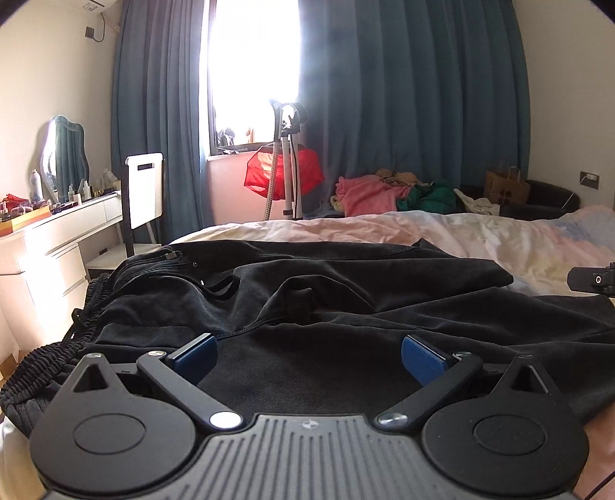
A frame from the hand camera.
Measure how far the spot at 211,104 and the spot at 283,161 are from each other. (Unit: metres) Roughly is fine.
0.98 metres.
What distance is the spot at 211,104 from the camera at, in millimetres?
1737 millimetres.
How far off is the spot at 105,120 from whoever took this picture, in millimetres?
1547 millimetres.
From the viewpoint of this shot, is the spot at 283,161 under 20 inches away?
No.
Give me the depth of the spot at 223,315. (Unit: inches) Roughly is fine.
14 inches.
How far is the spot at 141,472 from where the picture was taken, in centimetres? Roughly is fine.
4 centimetres.
